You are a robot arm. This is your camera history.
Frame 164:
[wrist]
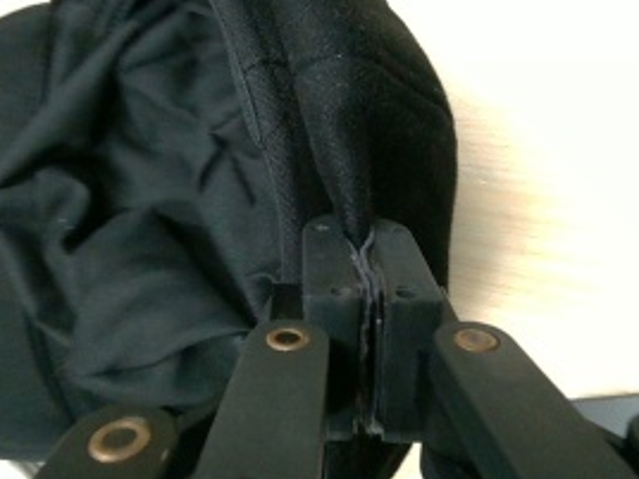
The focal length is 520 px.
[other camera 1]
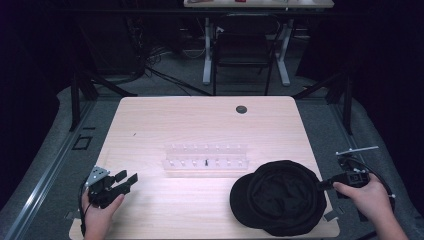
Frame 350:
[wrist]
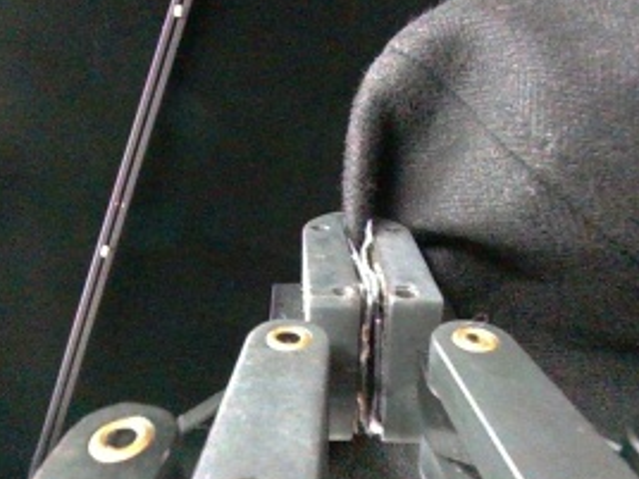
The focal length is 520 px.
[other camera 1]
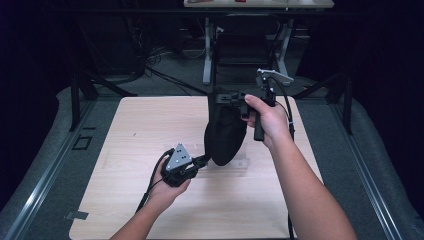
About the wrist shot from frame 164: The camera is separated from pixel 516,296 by 190 mm.
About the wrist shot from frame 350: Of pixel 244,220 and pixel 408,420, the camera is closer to pixel 408,420.
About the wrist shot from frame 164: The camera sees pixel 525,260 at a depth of 188 mm.
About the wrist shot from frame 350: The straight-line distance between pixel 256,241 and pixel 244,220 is 57 mm.
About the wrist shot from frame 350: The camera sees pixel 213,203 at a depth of 1114 mm.
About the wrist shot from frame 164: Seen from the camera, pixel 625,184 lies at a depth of 175 mm.
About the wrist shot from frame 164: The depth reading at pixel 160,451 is 55 mm.
